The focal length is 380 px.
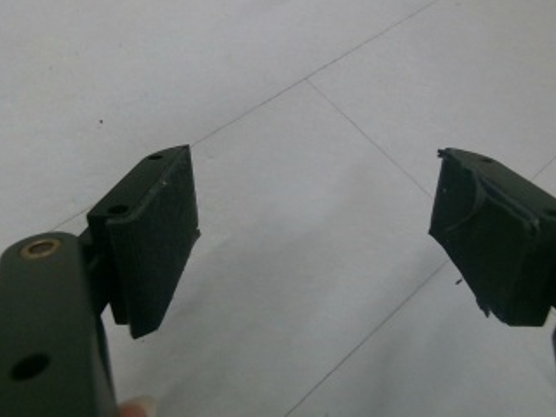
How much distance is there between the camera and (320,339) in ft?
0.38

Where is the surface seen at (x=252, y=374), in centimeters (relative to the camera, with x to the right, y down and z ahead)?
(-0.7, 4.9, 11.1)

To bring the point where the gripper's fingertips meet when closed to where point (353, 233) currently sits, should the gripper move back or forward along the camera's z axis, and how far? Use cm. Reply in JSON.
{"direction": "forward", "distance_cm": 2.4}

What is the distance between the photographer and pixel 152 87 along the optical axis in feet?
0.52

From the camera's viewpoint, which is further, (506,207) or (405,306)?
(405,306)

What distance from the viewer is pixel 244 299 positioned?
4.74 inches

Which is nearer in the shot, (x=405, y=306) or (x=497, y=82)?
(x=405, y=306)

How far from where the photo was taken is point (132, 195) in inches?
3.12

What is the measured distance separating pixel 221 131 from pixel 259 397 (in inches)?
3.75

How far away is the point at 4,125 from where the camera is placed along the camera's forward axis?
147 mm

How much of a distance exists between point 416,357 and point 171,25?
0.556ft

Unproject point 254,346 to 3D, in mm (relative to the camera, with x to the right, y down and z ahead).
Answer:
(-7, 42, 114)

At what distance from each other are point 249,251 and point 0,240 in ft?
0.27

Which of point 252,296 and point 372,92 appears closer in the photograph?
point 252,296

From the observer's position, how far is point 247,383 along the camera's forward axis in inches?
4.32

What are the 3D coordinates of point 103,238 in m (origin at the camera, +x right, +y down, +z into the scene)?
(-0.034, 0.006, 0.074)

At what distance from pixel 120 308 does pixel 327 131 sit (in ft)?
0.34

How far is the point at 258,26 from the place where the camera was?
17.5cm

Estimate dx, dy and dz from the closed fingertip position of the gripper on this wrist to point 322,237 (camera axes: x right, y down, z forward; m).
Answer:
(0.007, 0.014, 0.023)

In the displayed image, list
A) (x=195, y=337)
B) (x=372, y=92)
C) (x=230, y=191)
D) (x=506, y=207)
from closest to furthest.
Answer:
1. (x=506, y=207)
2. (x=195, y=337)
3. (x=230, y=191)
4. (x=372, y=92)

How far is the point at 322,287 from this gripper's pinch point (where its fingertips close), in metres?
0.04

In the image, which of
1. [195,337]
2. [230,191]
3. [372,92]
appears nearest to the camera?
[195,337]

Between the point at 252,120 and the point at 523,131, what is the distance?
11.2 centimetres

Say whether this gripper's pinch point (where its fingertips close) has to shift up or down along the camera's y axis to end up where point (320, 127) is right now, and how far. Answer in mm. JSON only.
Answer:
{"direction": "up", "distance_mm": 28}

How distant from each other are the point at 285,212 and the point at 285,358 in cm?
4.8

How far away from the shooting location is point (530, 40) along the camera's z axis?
175 millimetres

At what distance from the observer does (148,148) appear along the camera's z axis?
0.473ft
